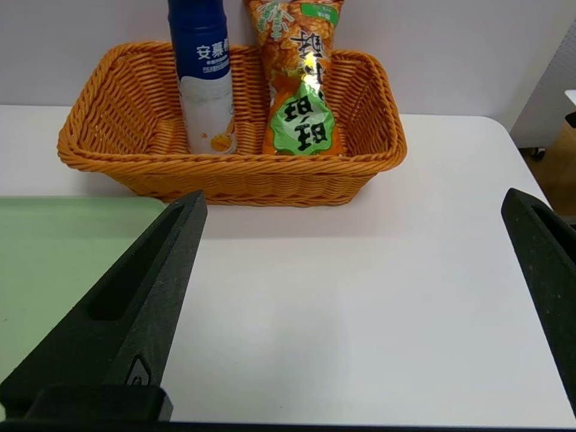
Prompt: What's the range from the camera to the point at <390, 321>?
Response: 32.2 cm

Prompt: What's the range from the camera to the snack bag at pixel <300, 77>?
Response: 36.5 cm

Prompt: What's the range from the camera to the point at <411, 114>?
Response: 51.3 cm

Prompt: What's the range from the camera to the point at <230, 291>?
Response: 34.0 cm

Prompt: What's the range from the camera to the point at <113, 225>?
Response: 38.4 cm

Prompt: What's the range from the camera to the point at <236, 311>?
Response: 32.7 cm

